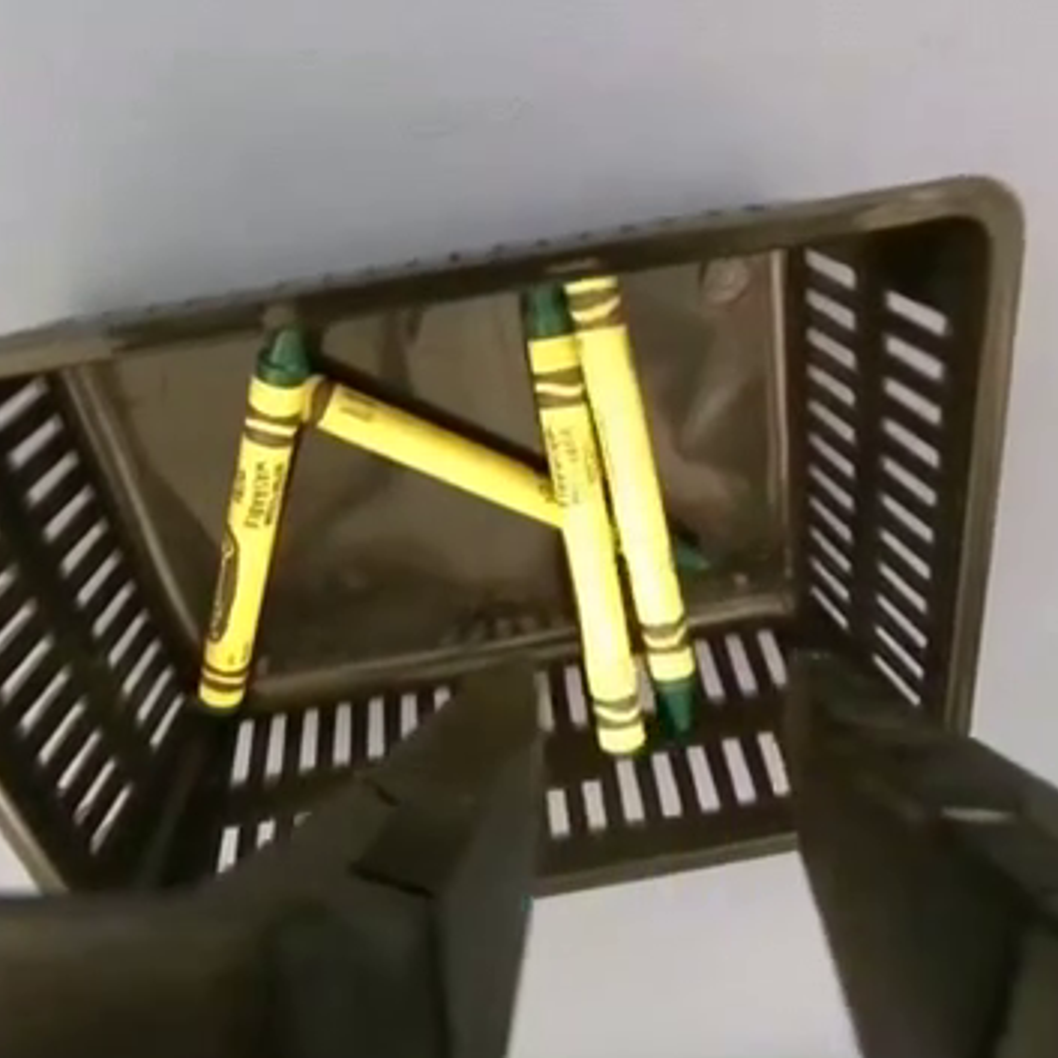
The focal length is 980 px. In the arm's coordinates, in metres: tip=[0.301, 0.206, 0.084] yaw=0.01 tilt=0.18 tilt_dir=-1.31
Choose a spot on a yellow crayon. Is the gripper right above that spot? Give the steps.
Yellow crayon: pixel (612, 385)
Where the gripper would land: (622, 447)
Gap right in the image ≈ -0.002 m
Gap up in the image ≈ 0.010 m
Image right, in the arm's axes = (cos(yaw), sin(yaw)) = (cos(0.01), sin(0.01)) = (1.000, 0.010)
Image up, in the arm's axes = (-sin(yaw), cos(yaw)) = (-0.010, 1.000)
Move = gap right × image right + gap up × image up = -0.002 × (1.000, 0.010) + 0.010 × (-0.010, 1.000) = (-0.002, 0.010) m
New position = tip + move = (0.301, 0.206) + (-0.002, 0.010) = (0.299, 0.216) m
Distance to move = √((-0.002)² + 0.010²) = 0.010 m
Lined up (within 0.02 m)? 0.010 < 0.02, so yes
